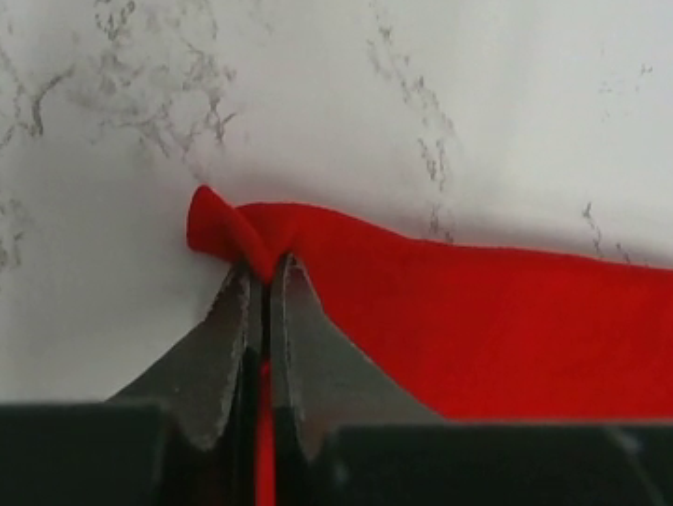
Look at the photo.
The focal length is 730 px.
the surface at (649, 340) camera depth (inches) = 8.1
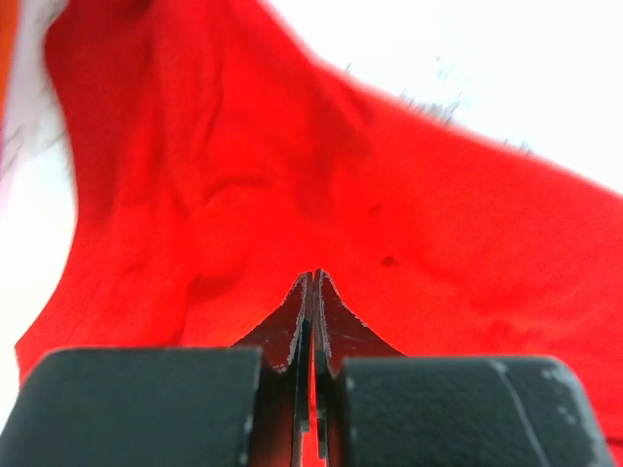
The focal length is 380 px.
the surface at (376, 236) camera depth (inches) = 6.9
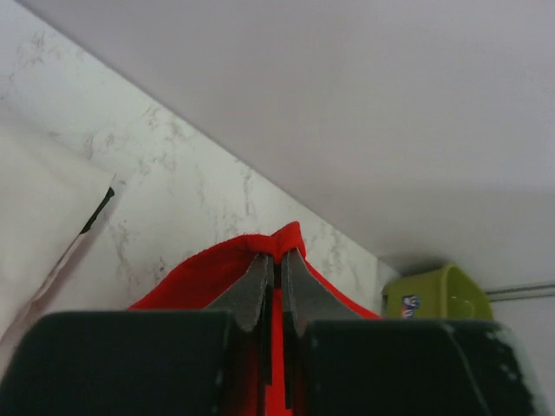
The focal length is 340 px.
the surface at (440, 17) camera depth (inches) = 15.0
